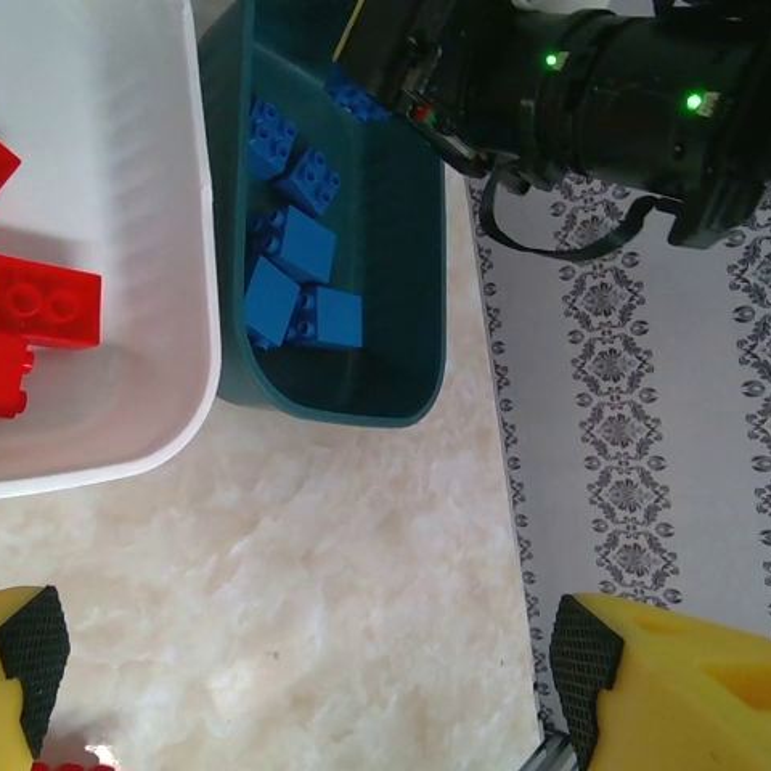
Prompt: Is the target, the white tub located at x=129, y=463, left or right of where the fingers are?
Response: left

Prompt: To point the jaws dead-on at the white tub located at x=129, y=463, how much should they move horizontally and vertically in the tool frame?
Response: 67 mm to the left, then 56 mm down

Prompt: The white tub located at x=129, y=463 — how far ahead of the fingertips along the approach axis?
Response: 130 mm

